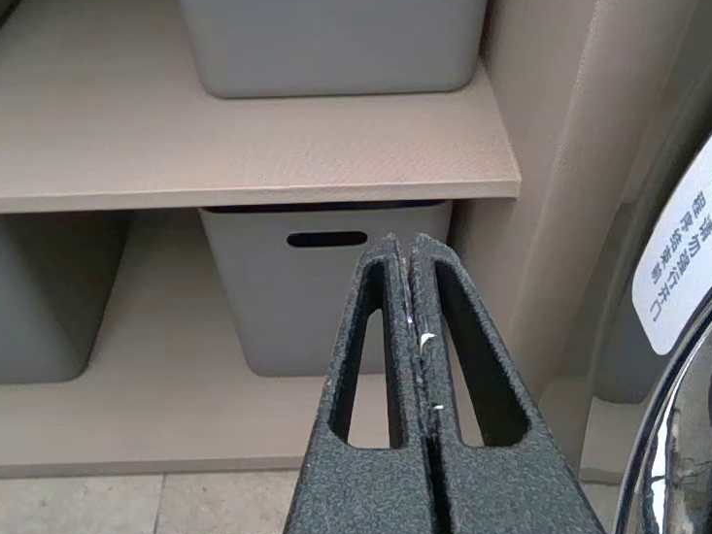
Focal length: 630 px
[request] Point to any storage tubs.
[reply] x=322, y=288
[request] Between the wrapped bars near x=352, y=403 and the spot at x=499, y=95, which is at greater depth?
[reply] Not visible.
